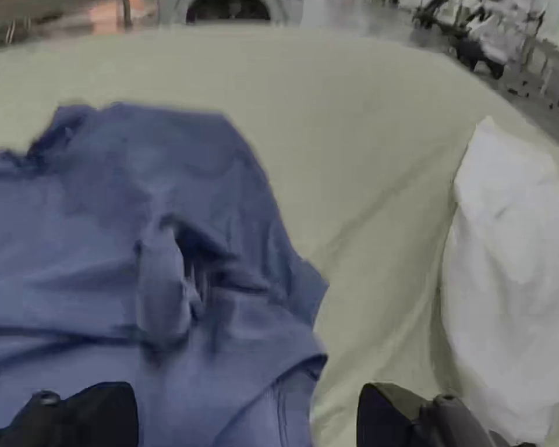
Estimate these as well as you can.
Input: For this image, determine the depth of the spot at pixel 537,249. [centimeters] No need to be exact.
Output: 22 cm or so.
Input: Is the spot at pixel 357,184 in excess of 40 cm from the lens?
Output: no
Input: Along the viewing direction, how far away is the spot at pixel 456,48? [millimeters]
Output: Estimated at 3220 mm.
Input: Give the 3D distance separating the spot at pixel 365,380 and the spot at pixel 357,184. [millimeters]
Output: Roughly 172 mm.
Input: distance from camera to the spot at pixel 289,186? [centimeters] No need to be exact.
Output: Around 28 cm.
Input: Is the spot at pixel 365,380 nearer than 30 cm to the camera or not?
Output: yes
